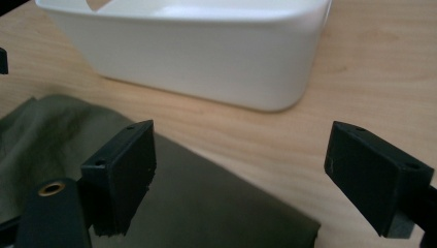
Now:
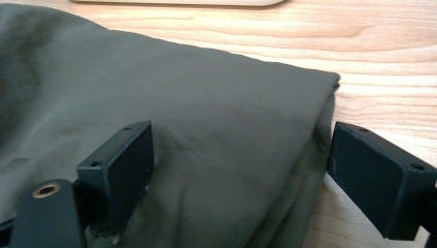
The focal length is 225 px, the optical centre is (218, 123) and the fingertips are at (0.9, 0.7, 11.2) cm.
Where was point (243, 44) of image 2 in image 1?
[244, 152]
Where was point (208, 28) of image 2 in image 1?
[215, 127]
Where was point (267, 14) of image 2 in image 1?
[269, 120]
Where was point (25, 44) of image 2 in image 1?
[56, 142]
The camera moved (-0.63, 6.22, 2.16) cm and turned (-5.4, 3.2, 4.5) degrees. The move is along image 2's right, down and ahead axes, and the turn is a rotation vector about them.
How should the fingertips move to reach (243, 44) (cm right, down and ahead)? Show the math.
Same point in image 1: (244, 152)
Lens distortion: small
Corrected for the turn = (244, 152) rotated by (5.4, -3.2, -4.5) degrees = (233, 129)
Disparity in y = 129 - 44 = 85 px
Pixels from centre = 129 - 123 = 6 px
Depth = (focal length · move down - pixels from centre · move ahead) / disparity = (225 · 6.22 - 6 · 2.16) / 85 = (1399.5 - 12.96) / 85 = 1386.54 / 85 = 16.3 cm
Right of the camera = (x - centre x) · depth / focal length = (243 - 218) · 16.3 / 225 = 1.8 cm
Down from the camera = (y - centre y) · depth / focal length = (44 - 123) · 16.3 / 225 = -5.7 cm
From the fingertips = (right, down, depth) - fingertips = (1.8, -5.7, 16.3) - (0.9, 0.7, 11.2) = (0.9, -6.4, 5.1) cm
Between the fingers? no
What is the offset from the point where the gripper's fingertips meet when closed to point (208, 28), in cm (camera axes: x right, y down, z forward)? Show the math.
Same point in image 1: (215, 127)
Lens distortion: small
Corrected for the turn = (215, 127) rotated by (5.4, -3.2, -4.5) degrees = (202, 106)
Disparity in y = 106 - 28 = 78 px
Pixels from centre = 106 - 123 = -17 px
Depth = (focal length · move down - pixels from centre · move ahead) / disparity = (225 · 6.22 - (-17) · 2.16) / 78 = (1399.5 - (-36.72)) / 78 = 1436.22 / 78 = 18.4 cm
Right of the camera = (x - centre x) · depth / focal length = (208 - 218) · 18.4 / 225 = -0.8 cm
Down from the camera = (y - centre y) · depth / focal length = (28 - 123) · 18.4 / 225 = -7.8 cm
From the fingertips = (right, down, depth) - fingertips = (-0.8, -7.8, 18.4) - (0.9, 0.7, 11.2) = (-1.7, -8.5, 7.2) cm
Between the fingers? no
